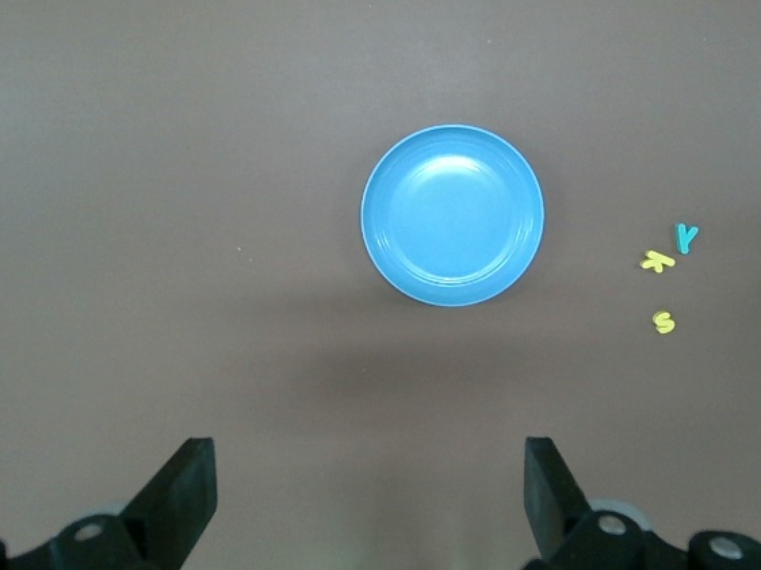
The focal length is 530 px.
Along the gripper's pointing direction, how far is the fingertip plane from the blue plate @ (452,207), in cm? 42.8 centimetres
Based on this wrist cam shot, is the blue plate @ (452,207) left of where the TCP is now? No
